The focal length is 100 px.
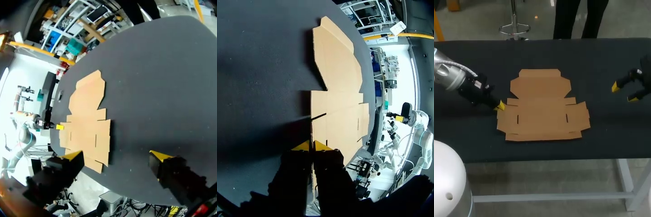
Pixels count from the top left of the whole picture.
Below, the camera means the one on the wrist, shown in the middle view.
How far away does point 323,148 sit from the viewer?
0.300 ft

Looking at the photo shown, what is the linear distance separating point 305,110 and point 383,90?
14.665 ft

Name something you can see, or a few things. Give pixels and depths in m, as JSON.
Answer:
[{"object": "flat box", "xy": [339, 104], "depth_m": 0.193}]

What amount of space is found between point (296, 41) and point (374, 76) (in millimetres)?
4561

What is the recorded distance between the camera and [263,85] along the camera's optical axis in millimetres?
81

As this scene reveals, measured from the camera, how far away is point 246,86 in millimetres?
66

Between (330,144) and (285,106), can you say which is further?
(330,144)

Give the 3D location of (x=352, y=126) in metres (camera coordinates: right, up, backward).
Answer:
(0.078, -0.049, -0.260)

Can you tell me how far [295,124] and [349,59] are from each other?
226 mm

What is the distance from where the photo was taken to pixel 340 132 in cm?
20.1

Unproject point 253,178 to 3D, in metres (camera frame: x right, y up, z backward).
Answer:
(-0.082, -0.086, -0.066)

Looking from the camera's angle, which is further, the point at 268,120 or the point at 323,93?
the point at 323,93

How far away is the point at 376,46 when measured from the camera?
10.673ft

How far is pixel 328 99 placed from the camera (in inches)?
6.33

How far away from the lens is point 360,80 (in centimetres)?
31.2

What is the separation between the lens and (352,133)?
263 mm

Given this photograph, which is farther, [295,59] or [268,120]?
[295,59]

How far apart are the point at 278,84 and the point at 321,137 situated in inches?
4.03
